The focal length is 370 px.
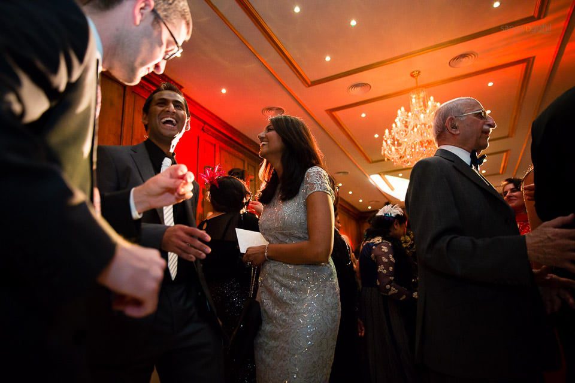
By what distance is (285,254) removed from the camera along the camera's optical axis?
5.72ft

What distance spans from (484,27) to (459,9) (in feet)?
2.03

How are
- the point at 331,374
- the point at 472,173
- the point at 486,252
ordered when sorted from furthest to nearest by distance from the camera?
the point at 331,374, the point at 472,173, the point at 486,252

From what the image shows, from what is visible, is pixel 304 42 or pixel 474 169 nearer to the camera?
pixel 474 169

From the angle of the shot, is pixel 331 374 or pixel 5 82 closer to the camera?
pixel 5 82

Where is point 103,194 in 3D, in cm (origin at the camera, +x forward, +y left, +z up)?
(113, 57, -1)

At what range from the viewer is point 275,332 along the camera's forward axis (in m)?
1.68

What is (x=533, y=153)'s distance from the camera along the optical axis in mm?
1291

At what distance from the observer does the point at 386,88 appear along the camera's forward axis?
6051mm

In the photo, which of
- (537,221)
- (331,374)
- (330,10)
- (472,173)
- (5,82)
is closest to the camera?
(5,82)

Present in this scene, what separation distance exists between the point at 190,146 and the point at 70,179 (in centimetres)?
556

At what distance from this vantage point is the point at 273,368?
1.62m

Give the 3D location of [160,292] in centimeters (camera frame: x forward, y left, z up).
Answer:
(139, 48, -38)

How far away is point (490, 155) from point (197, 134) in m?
7.13

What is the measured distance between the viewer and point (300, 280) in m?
1.72

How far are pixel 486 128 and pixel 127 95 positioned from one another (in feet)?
14.6

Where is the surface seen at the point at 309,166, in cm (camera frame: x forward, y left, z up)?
(199, -12, 14)

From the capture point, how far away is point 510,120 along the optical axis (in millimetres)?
7312

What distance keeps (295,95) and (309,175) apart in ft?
15.0

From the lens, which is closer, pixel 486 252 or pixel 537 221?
pixel 486 252

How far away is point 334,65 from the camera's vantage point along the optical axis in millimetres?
5324

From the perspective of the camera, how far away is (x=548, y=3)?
4281 mm

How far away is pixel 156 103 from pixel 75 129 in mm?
1392
